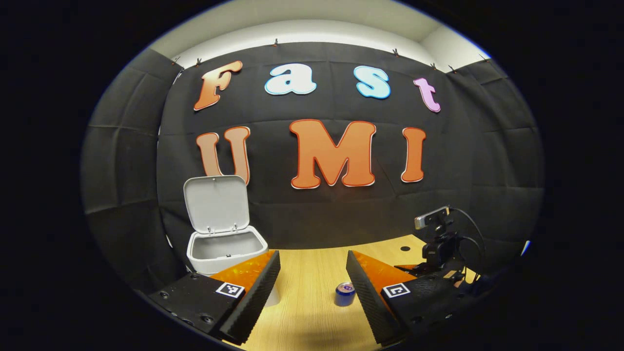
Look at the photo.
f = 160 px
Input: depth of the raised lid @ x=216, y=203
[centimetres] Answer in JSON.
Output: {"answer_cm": 44.2}
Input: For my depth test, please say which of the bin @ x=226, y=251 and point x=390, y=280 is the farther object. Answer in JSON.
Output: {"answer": "bin @ x=226, y=251"}
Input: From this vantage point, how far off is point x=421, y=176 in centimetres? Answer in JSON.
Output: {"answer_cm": 70.5}
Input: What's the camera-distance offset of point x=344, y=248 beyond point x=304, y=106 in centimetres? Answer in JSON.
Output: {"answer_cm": 11.8}
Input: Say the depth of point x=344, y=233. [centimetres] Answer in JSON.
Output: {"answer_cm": 75.8}
